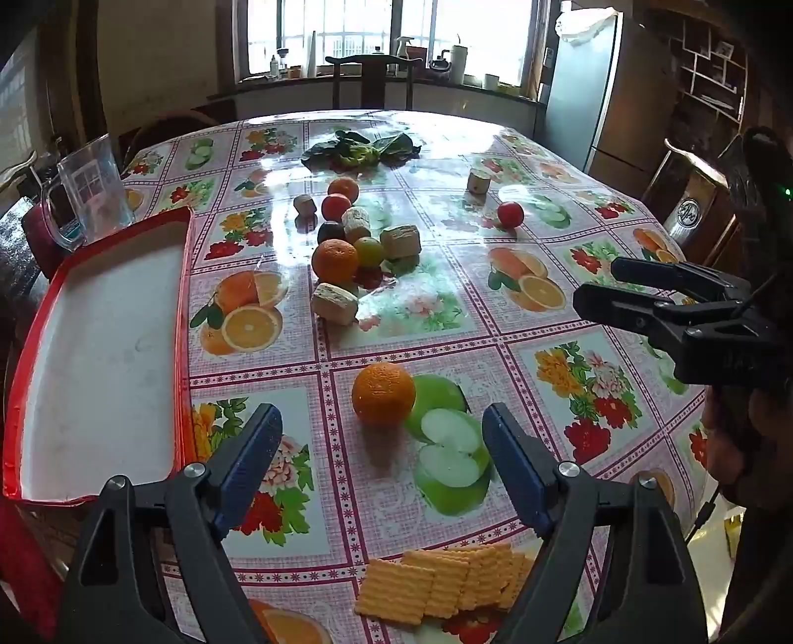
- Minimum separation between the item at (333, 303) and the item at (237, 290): 52 mm
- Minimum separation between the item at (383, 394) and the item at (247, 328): 77 mm
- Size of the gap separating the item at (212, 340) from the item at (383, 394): 96 mm
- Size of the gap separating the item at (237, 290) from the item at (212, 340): 18 mm
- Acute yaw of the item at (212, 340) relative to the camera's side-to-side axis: 32°
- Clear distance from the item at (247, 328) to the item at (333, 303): 25 mm
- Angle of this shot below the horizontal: 49°
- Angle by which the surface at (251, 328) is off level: 1°
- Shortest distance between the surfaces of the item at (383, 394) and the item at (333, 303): 51 mm
